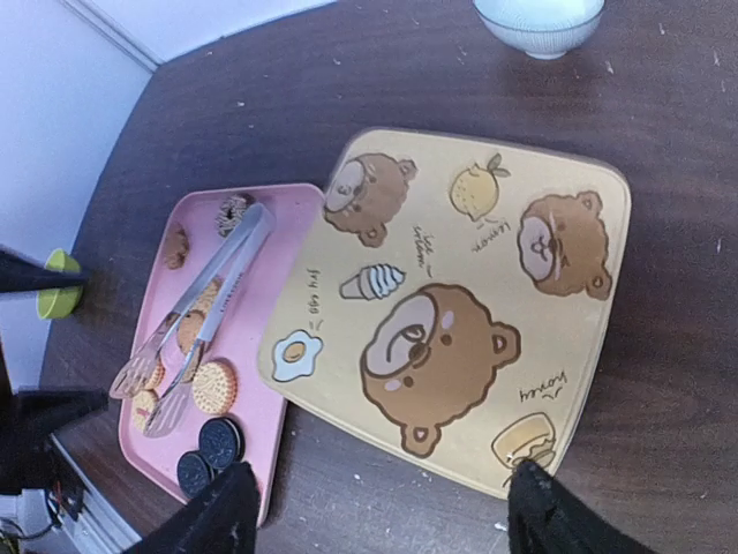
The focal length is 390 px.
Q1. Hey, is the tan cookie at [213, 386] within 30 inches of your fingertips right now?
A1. Yes.

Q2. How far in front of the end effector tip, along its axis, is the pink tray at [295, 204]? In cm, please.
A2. It's 27.5 centimeters.

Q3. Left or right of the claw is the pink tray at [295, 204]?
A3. Going by the photo, left.

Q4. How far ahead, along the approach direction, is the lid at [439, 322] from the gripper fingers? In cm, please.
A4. 11.0 centimeters in the pointing direction.

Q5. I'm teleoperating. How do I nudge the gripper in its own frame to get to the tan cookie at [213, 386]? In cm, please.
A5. Move 14.1 centimeters left, 12.5 centimeters down and 18.2 centimeters forward.

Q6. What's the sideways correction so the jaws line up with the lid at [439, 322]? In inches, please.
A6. My estimate is 1.2 inches right.

